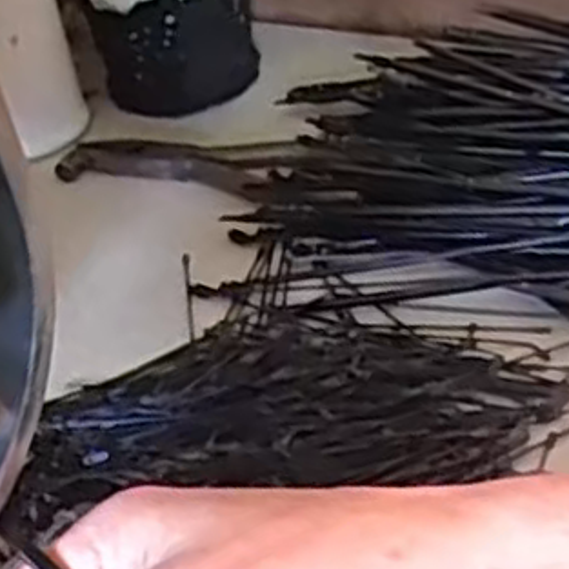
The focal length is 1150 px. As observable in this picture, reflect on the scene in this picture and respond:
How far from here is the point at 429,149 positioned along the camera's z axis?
0.521 metres

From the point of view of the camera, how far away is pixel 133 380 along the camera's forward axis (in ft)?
1.463

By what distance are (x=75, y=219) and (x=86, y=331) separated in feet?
0.303

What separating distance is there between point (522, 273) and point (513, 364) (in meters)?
0.047

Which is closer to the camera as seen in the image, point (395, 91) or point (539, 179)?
point (539, 179)

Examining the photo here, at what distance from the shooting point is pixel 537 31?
625mm

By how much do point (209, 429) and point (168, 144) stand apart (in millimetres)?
214

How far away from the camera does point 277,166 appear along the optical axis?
553 mm

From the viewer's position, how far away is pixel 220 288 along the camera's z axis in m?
0.492

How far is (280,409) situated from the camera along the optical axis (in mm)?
414

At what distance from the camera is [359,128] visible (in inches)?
21.56

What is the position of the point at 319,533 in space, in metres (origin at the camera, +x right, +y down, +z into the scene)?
(0.008, 0.055, 0.250)

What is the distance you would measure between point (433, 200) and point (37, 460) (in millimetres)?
199

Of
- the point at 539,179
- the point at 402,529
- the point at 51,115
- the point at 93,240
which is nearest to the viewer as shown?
the point at 402,529

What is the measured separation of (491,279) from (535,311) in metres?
0.024

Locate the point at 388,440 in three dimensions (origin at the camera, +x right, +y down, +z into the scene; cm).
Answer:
(3.6, 5.4, 39.6)

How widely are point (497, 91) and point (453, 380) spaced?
176 millimetres

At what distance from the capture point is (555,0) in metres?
0.622

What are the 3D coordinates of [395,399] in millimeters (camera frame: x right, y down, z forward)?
(40, 41, 411)

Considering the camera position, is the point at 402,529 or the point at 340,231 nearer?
the point at 402,529

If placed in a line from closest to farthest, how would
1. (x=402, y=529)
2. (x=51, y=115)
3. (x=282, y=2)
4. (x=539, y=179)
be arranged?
(x=402, y=529) → (x=539, y=179) → (x=51, y=115) → (x=282, y=2)

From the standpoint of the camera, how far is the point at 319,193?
52.5 cm

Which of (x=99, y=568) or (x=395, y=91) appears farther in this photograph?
(x=395, y=91)
